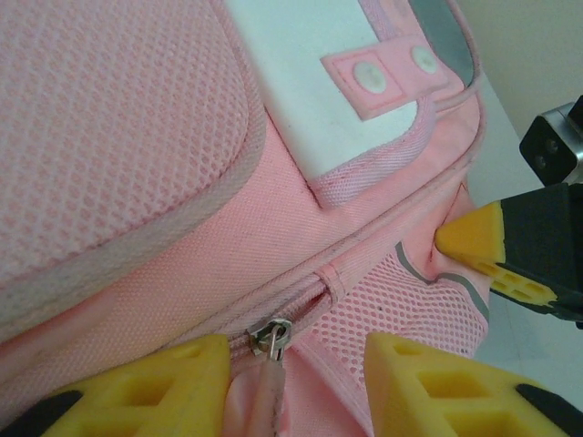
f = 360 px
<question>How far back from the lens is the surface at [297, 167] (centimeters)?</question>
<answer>About 10.5 cm.</answer>
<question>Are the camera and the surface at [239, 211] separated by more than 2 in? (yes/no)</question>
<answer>Yes.</answer>
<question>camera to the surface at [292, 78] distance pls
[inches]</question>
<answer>About 4.2 in.</answer>
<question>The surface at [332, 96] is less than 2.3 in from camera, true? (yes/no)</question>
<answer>No.</answer>
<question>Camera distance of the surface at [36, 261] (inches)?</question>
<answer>About 2.1 in.</answer>
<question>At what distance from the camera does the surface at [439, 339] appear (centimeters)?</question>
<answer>About 14.5 cm.</answer>
